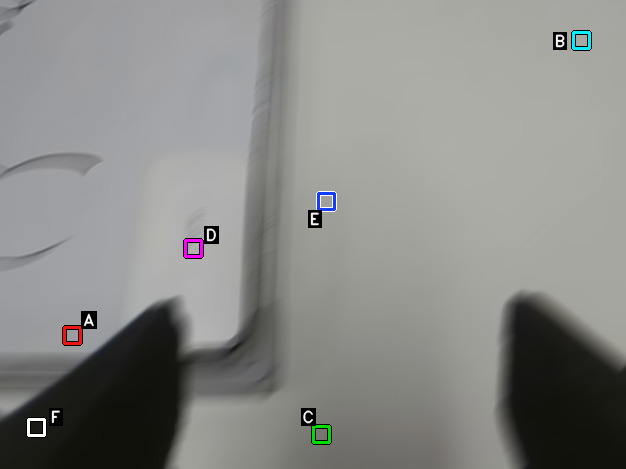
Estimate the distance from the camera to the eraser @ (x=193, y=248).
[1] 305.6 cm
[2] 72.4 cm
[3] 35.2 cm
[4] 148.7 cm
[3] 35.2 cm
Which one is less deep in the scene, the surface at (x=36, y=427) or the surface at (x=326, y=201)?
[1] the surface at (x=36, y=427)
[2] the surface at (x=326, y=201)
[1] the surface at (x=36, y=427)
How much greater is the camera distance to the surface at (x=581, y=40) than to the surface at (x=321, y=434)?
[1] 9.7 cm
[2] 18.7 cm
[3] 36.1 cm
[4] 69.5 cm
[2] 18.7 cm
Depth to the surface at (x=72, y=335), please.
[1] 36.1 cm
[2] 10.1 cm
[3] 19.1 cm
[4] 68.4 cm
[1] 36.1 cm
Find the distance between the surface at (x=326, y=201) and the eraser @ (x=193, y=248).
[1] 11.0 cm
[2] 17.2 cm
[1] 11.0 cm
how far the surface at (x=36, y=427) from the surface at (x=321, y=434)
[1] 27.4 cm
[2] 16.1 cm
[1] 27.4 cm
